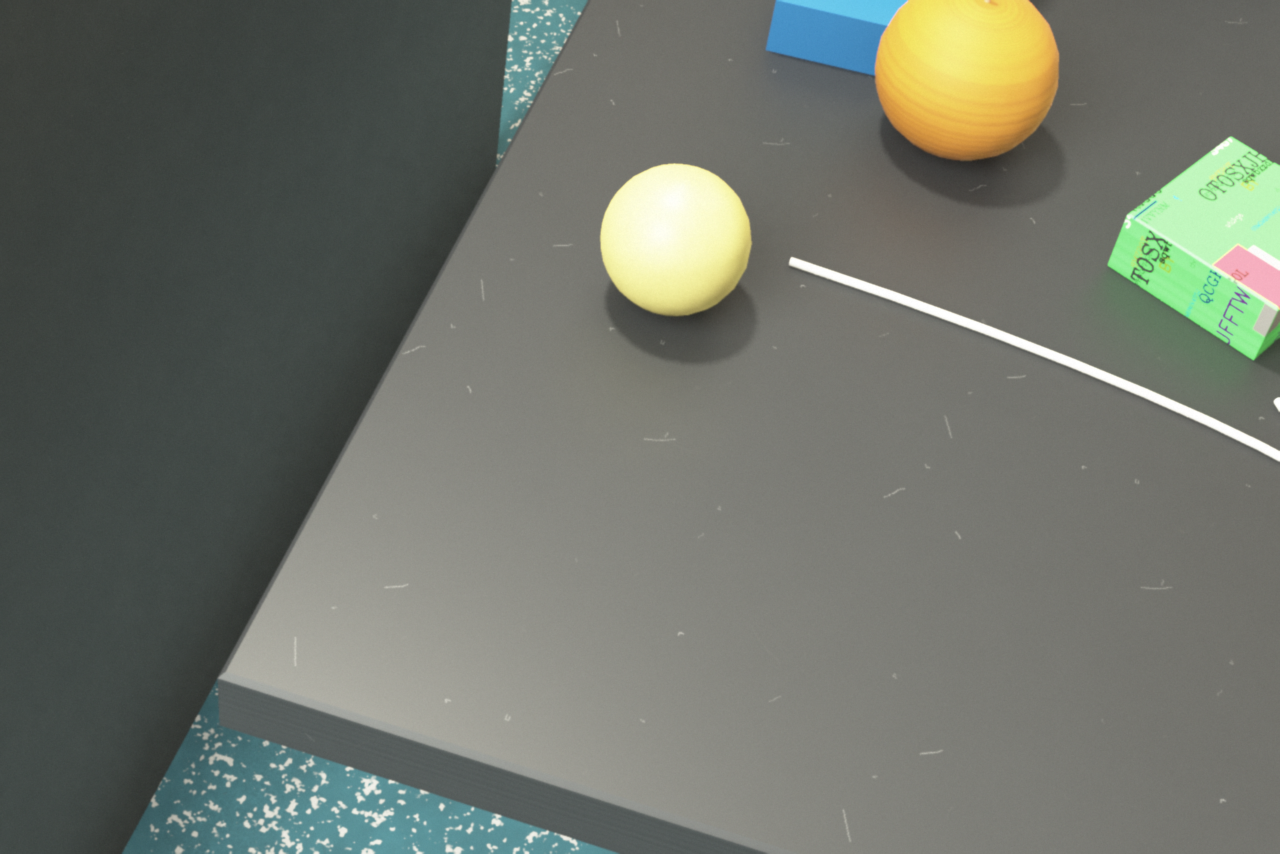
The spot at pixel 843,20 is at a depth of 89 centimeters.
The straight-line distance between the spot at pixel 17,433 and the ball seen at 675,240 is 43 centimeters.
In camera coordinates, the box seen at 1213,246 has a depth of 81 centimeters.
